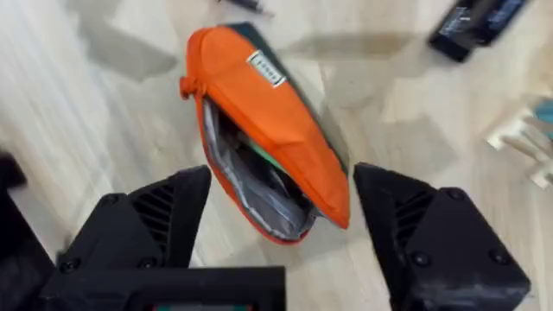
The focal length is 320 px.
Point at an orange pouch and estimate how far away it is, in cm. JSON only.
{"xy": [287, 142], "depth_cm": 27.8}
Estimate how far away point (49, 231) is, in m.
0.444
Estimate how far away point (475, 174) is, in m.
0.351
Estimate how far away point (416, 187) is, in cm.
14.8
